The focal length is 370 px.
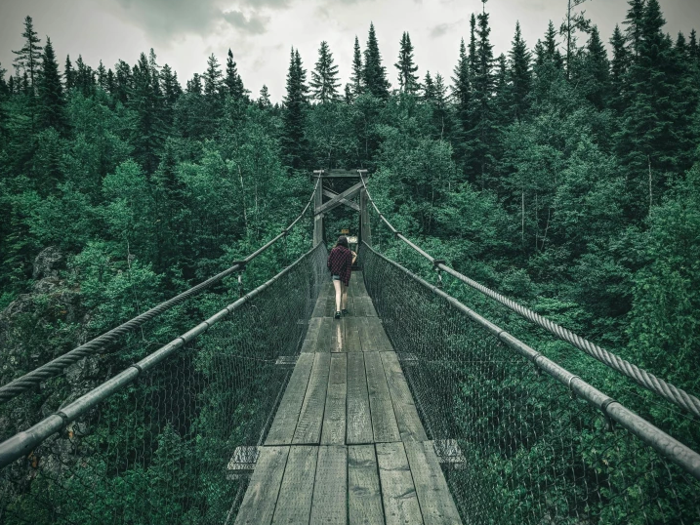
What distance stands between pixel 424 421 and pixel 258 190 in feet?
61.9

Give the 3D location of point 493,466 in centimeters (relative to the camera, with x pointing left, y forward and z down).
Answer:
(-95, 248, 136)

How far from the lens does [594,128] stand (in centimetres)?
2367

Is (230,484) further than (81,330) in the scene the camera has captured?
No

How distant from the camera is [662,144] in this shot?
17910 mm

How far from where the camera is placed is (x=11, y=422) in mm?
14889

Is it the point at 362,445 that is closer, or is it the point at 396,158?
the point at 362,445

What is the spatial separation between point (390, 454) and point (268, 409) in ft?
3.29

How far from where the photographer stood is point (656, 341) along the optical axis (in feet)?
31.4

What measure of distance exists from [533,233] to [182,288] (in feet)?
64.7

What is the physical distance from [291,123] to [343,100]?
14.1 metres

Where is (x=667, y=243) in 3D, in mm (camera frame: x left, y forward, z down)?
(-9497, 11197, -571)

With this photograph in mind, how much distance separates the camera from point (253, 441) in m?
2.31

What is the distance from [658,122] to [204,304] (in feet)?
73.9

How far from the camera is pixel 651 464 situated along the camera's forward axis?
32.7 inches

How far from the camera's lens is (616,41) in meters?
30.6

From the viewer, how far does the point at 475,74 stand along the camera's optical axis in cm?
3113

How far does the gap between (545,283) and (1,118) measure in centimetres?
4195

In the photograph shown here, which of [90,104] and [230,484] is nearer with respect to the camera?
[230,484]

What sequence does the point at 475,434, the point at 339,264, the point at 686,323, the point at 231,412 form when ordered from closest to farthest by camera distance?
the point at 475,434
the point at 231,412
the point at 339,264
the point at 686,323

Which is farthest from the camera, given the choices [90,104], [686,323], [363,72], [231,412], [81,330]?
[363,72]

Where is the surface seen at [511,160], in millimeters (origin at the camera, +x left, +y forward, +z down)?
(-10347, 24010, -6554)

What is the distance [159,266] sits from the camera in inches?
782
